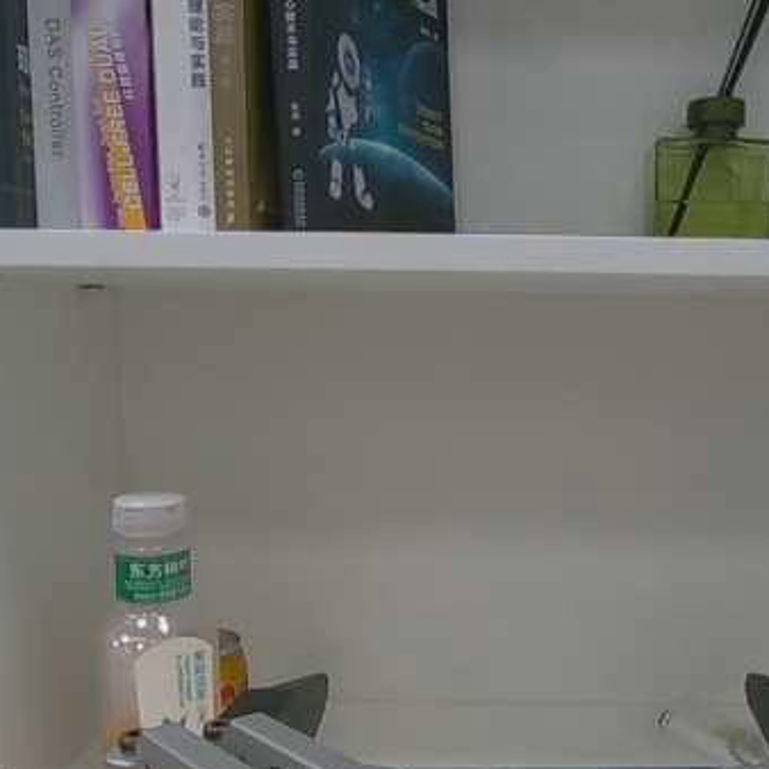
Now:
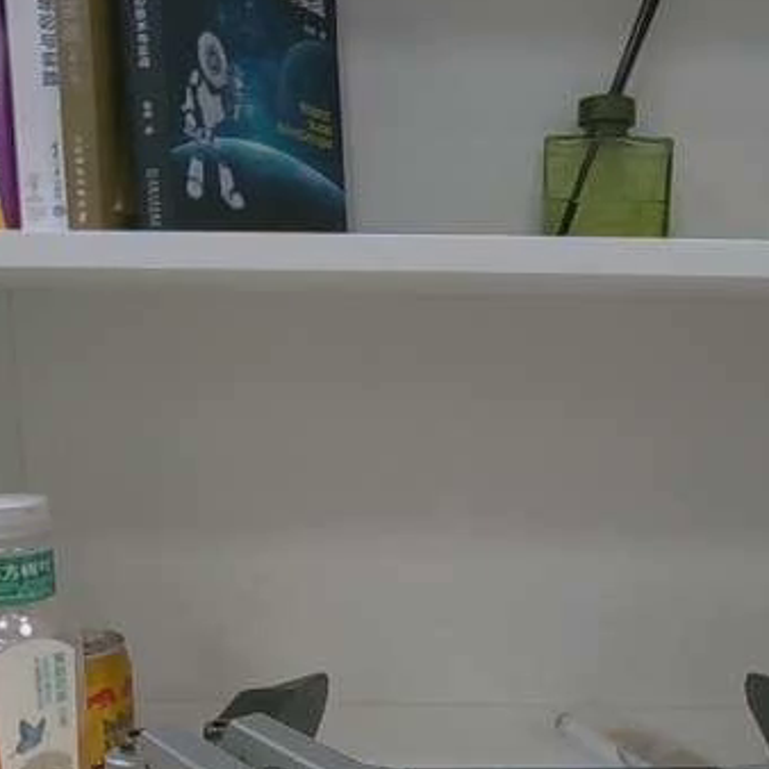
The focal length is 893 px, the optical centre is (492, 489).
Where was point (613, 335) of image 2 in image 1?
[715, 335]
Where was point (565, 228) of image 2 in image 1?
[674, 230]
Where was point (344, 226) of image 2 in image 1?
[453, 226]
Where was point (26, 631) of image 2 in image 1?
[164, 629]
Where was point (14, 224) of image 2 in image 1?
[155, 224]
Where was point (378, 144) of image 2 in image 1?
[485, 145]
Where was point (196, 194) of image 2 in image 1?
[337, 195]
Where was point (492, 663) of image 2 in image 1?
[588, 661]
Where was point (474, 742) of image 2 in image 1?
[578, 740]
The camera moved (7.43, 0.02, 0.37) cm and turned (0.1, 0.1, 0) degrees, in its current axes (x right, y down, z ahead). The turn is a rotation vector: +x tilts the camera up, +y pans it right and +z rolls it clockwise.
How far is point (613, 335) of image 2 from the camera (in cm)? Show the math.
In image 1: (715, 335)
Lens distortion: small
Without the rotation = (715, 335) rotated by (-0.1, -0.1, 0) degrees = (713, 337)
Shift in x = 713 − 613 = 100 px
Pixels from centre = 713 − 492 = 221 px
Depth = (focal length × move right − pixels from centre × move ahead) / shift = (893 × 7.43 − 221 × 0.37) / 100 = (6634.99 − 81.77) / 100 = 6553.22 / 100 = 65.5 cm
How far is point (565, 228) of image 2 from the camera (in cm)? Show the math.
In image 1: (674, 230)
Lens distortion: small
Without the rotation = (674, 230) rotated by (-0.1, -0.1, 0) degrees = (672, 232)
Shift in x = 672 − 565 = 107 px
Pixels from centre = 672 − 492 = 180 px
Depth = (focal length × move right − pixels from centre × move ahead) / shift = (893 × 7.43 − 180 × 0.37) / 107 = (6634.99 − 66.6) / 107 = 6568.39 / 107 = 61.4 cm
